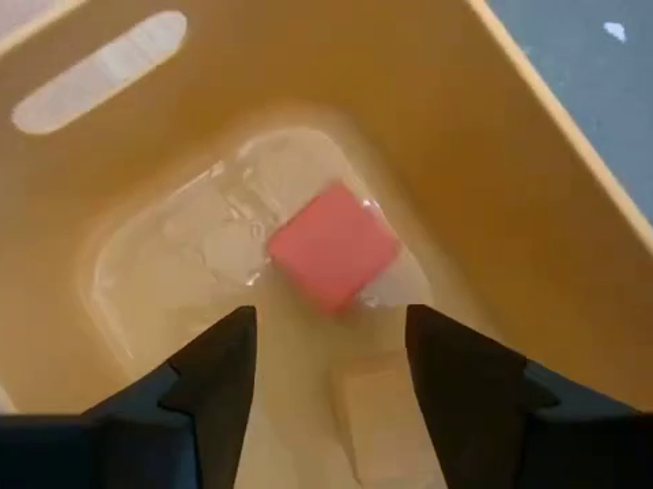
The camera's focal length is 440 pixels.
Q: Are the gripper fingertips closer than 4 cm to the small red cube near (331, 250)? (yes/no)
A: yes
